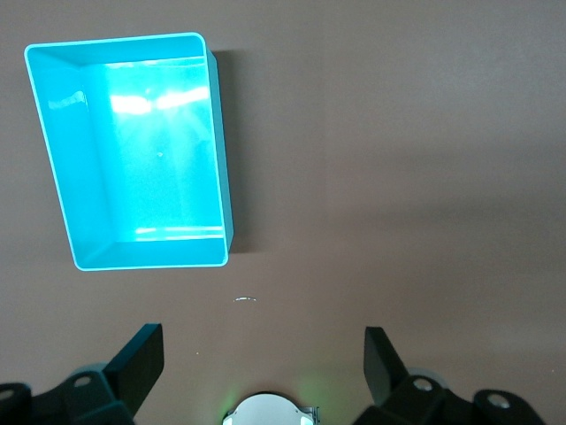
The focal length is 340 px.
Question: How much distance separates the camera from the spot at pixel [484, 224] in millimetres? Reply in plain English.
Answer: About 592 mm.

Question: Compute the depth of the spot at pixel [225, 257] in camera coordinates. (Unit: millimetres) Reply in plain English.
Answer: Its depth is about 524 mm.

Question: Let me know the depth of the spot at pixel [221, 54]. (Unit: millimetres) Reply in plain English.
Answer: 529 mm, roughly.

